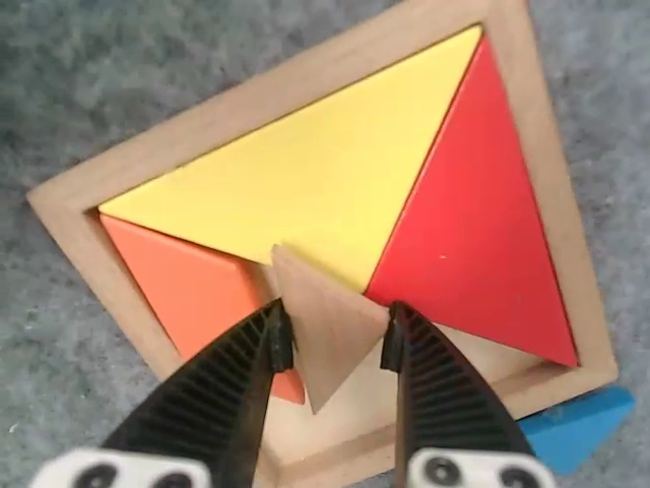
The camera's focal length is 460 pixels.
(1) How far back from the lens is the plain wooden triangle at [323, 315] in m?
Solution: 0.115
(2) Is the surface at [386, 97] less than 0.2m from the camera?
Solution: Yes
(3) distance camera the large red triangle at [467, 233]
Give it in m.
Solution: 0.119
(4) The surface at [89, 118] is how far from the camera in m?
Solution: 0.113
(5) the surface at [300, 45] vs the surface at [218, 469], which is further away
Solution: surface at [300, 45]
